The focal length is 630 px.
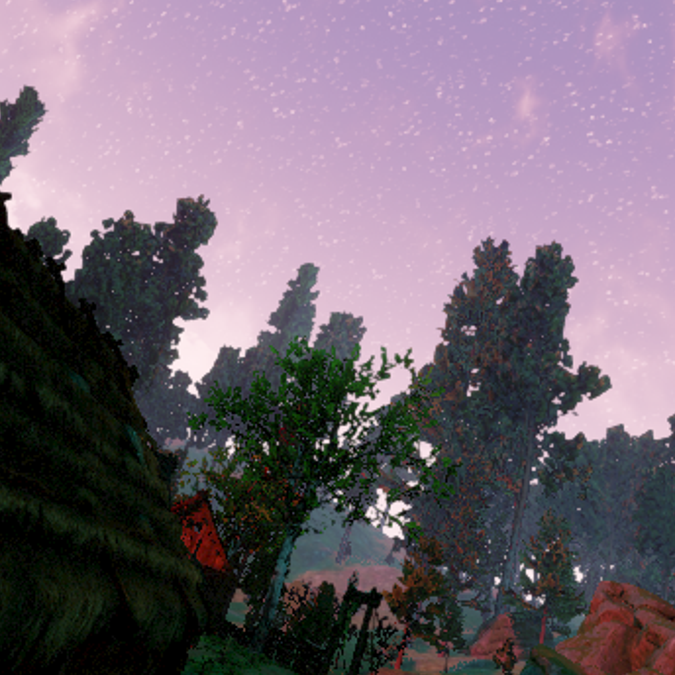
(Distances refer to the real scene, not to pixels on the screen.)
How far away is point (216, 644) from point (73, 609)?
21315 millimetres

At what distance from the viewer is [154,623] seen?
1025cm

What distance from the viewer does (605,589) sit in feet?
190

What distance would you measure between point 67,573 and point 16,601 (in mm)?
1403

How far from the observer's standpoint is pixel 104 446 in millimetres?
10580

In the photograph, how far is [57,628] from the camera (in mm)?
6772

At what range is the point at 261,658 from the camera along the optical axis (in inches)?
1149

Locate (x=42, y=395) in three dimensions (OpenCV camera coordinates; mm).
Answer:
(-3983, 735, 8260)

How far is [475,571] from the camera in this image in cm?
8363

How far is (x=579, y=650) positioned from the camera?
51220 millimetres

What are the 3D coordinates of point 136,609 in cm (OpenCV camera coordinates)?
(-290, 379, 915)

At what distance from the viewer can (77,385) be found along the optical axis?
1018 centimetres

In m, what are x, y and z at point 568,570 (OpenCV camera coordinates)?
(26.23, 26.33, 77.90)

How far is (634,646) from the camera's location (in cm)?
5123
